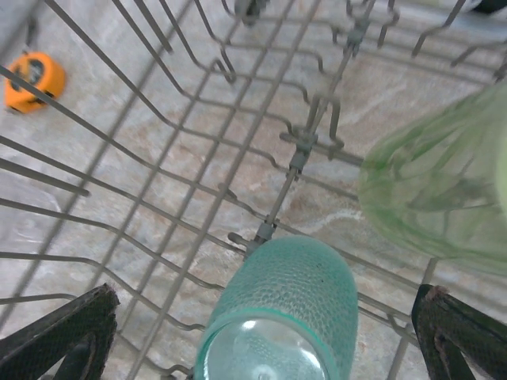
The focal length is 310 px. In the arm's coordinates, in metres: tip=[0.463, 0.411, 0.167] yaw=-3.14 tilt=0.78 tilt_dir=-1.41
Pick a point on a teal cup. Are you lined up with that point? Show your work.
Teal cup: at (289, 305)
Where the gripper would land if it went straight down: (271, 301)
Gap right in the picture: about 0.007 m
Gap up in the picture: about -0.002 m
Picture right, in the arm's axes = (cos(yaw), sin(yaw)) = (cos(-3.14), sin(-3.14)) = (-1.000, -0.002)
Picture up, in the arm's axes = (-sin(yaw), cos(yaw)) = (0.002, -1.000)
Move = gap right * picture right + gap up * picture up = 0.007 * (-1.000, -0.002) + (-0.002) * (0.002, -1.000) = (-0.007, 0.002) m
Target = tip + move = (0.463, 0.411) + (-0.007, 0.002) = (0.456, 0.413) m
Length of the move = sqrt((-0.007)^2 + 0.002^2) = 0.007 m
Lined up (within 0.02 m)? 0.007 < 0.02, so yes
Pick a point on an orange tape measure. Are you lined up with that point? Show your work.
Orange tape measure: at (32, 79)
Where the gripper would land if it went straight down: (271, 301)
Gap right in the picture: about -0.265 m
Gap up in the picture: about 0.215 m
Picture right, in the arm's axes = (cos(yaw), sin(yaw)) = (cos(-3.14), sin(-3.14)) = (-1.000, -0.002)
Picture up, in the arm's axes = (-sin(yaw), cos(yaw)) = (0.002, -1.000)
Move = gap right * picture right + gap up * picture up = -0.265 * (-1.000, -0.002) + 0.215 * (0.002, -1.000) = (0.265, -0.214) m
Target = tip + move = (0.463, 0.411) + (0.265, -0.214) = (0.728, 0.197) m
Length of the move = sqrt(0.265^2 + (-0.214)^2) = 0.341 m
Lined up (within 0.02 m)? 0.341 >= 0.02, so no
